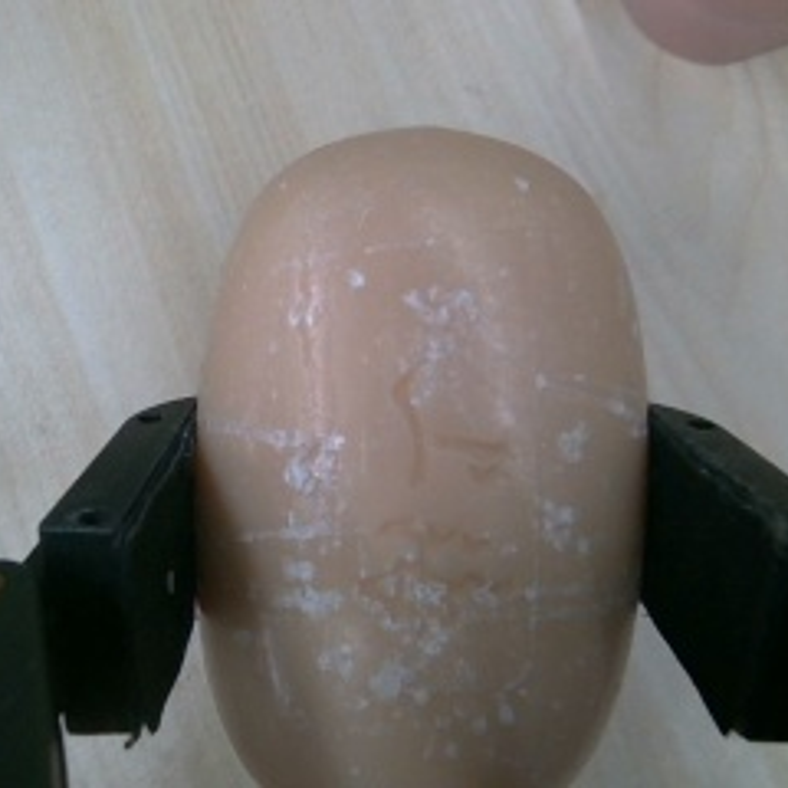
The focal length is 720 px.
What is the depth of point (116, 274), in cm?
14.5
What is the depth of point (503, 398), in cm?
7.3
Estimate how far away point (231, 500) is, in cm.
7.7
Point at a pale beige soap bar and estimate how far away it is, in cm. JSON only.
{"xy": [418, 471], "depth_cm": 7.2}
